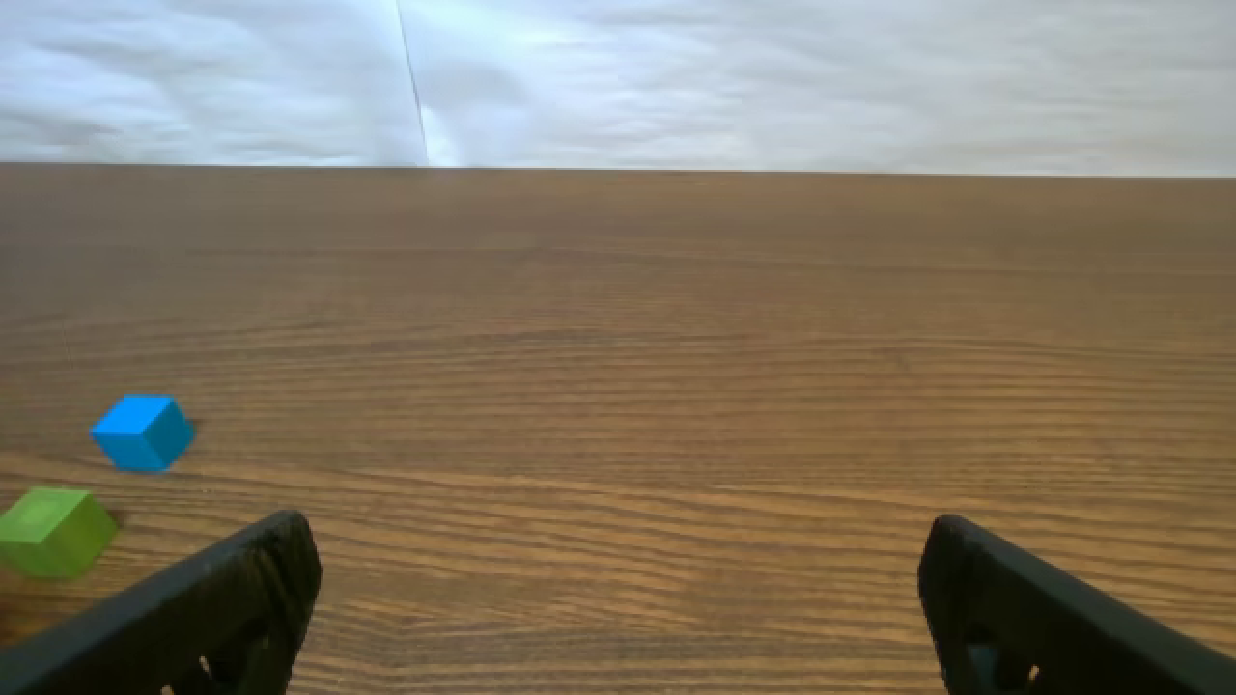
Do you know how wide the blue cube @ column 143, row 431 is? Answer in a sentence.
The span of the blue cube @ column 143, row 431 from edge to edge is 41 millimetres.
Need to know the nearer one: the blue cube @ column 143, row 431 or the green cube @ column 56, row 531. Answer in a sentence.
Of the green cube @ column 56, row 531 and the blue cube @ column 143, row 431, the one nearer the lens is the green cube.
